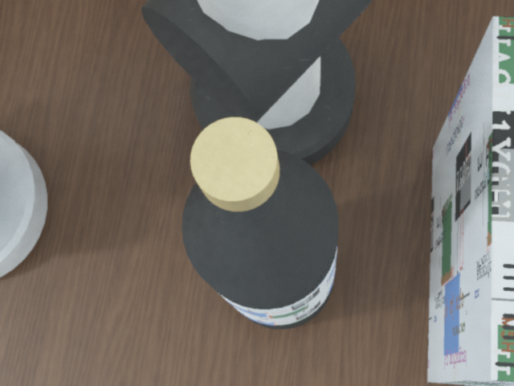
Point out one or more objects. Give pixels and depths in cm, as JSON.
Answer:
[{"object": "bottle", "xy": [260, 225], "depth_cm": 32.1}]

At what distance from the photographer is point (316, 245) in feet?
1.208

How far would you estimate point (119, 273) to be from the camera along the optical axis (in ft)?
1.903

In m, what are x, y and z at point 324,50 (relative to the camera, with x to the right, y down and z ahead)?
(0.037, -0.079, 0.448)

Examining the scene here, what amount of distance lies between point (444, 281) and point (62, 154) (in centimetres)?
29.5

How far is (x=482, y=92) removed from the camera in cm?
39.2

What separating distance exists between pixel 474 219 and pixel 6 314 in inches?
13.68

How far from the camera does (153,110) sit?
607 millimetres

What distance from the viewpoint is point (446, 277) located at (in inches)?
18.99

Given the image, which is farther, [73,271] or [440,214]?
[73,271]

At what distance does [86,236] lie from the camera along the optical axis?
588mm

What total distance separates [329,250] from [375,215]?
20.1cm

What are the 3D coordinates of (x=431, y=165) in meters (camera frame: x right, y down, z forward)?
(0.125, -0.020, 0.580)

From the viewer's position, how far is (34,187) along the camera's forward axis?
568 mm

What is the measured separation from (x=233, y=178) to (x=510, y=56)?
0.164 m

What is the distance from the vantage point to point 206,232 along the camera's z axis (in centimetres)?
35.7

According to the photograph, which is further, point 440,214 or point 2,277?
point 2,277
